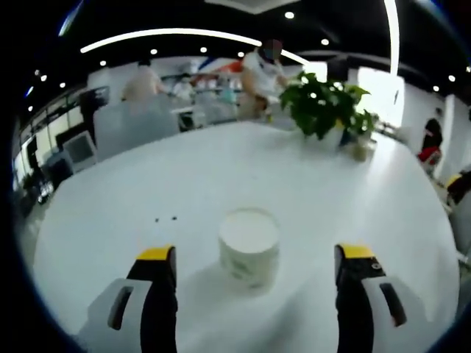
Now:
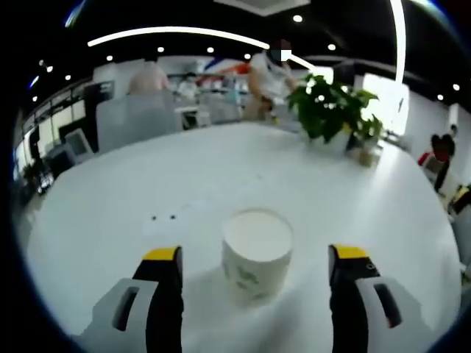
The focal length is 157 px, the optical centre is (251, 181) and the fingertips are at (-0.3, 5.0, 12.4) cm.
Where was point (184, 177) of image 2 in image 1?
[182, 180]
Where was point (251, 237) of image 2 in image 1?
[242, 233]
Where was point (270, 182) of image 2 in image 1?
[265, 181]
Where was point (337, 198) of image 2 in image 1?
[331, 194]
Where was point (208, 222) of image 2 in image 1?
[206, 222]
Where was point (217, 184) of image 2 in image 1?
[214, 185]
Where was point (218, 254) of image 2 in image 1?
[216, 250]
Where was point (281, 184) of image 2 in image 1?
[276, 182]
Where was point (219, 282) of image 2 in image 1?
[218, 277]
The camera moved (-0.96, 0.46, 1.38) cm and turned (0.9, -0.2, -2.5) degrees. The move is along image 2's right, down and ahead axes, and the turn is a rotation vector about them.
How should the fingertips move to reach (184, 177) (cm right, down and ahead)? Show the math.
Same point in image 1: (182, 180)
Lens distortion: small
Corrected for the turn = (182, 180) rotated by (-0.9, 0.2, 2.5) degrees = (183, 179)
Disparity in y = 179 - 177 = 2 px, too small to triangulate
Depth: about 33.5 cm
Right of the camera: about -15.4 cm
Down from the camera: about -0.8 cm
From the fingertips = (right, down, depth) - fingertips = (-15.4, -0.8, 33.5) - (-0.3, 5.0, 12.4) = (-15.1, -5.8, 21.1) cm
If I closed now, would that point be between the fingertips? no
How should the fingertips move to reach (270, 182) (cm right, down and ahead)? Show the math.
Same point in image 1: (265, 181)
Lens distortion: small
Corrected for the turn = (265, 181) rotated by (-0.9, 0.2, 2.5) degrees = (265, 184)
Disparity in x = 265 - 270 = -5 px, too small to triangulate
Depth: about 33.9 cm
Right of the camera = (x - centre x) * depth / focal length = (270 - 251) * 33.9 / 157 = 4.1 cm
Down from the camera = (y - centre y) * depth / focal length = (182 - 181) * 33.9 / 157 = 0.2 cm
From the fingertips = (right, down, depth) - fingertips = (4.1, 0.2, 33.9) - (-0.3, 5.0, 12.4) = (4.4, -4.8, 21.5) cm
If I closed now, would that point be between the fingertips? no
